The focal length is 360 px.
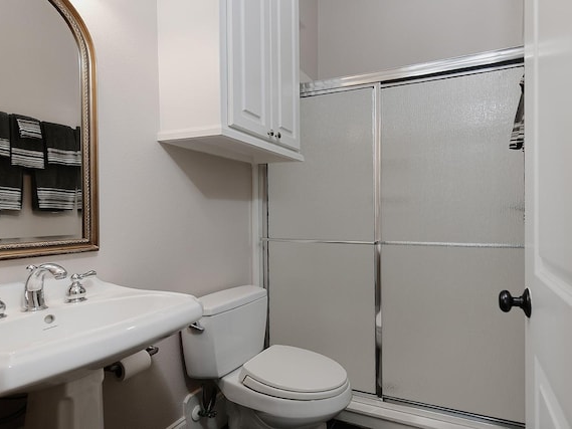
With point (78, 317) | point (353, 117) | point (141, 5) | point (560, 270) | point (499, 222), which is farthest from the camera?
point (353, 117)

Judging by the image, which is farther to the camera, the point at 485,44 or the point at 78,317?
the point at 485,44

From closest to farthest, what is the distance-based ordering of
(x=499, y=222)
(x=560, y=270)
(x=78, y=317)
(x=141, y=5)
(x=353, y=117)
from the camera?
1. (x=560, y=270)
2. (x=78, y=317)
3. (x=141, y=5)
4. (x=499, y=222)
5. (x=353, y=117)

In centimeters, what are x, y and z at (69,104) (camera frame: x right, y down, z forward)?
(-68, -35, 117)

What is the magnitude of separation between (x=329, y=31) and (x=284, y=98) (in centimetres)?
131

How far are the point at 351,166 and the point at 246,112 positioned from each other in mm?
761

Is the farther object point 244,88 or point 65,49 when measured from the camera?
point 244,88

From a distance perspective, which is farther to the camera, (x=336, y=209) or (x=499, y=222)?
(x=336, y=209)

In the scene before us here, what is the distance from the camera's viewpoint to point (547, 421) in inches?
23.9

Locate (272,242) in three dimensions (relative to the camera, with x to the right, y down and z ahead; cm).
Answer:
(-8, 17, 218)

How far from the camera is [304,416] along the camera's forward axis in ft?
4.47

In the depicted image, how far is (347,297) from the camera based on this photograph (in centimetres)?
199

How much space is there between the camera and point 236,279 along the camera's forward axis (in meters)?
2.01

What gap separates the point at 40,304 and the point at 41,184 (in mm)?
355

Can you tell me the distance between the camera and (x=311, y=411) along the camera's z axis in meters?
1.36

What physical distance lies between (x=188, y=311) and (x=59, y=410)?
0.37 m

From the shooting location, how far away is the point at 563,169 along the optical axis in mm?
509

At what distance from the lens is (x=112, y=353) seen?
751 mm

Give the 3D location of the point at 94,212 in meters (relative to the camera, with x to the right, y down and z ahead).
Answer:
(-0.63, -0.01, 1.23)

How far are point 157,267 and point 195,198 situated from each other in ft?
1.19

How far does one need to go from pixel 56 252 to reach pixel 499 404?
194 cm

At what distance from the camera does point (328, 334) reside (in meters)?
2.04

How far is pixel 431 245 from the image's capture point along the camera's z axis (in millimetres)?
1805
